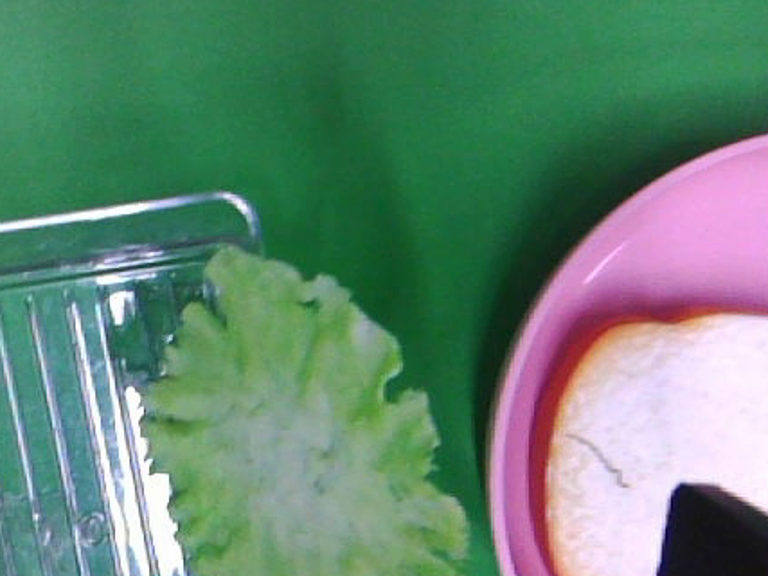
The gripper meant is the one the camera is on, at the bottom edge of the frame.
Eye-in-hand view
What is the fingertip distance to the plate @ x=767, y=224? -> 0.221 m
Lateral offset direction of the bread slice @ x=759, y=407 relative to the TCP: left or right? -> Right
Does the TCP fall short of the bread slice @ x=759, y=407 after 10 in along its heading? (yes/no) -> No
